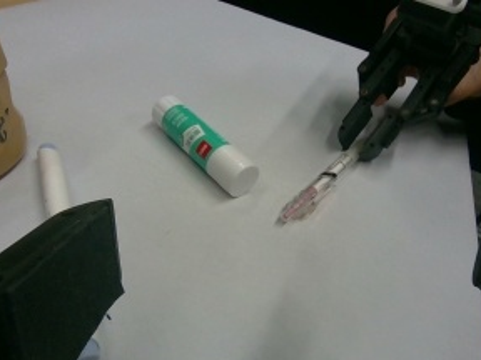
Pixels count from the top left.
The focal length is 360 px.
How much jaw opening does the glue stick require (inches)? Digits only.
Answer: 0.9
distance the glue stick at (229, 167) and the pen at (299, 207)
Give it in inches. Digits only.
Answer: 2.1
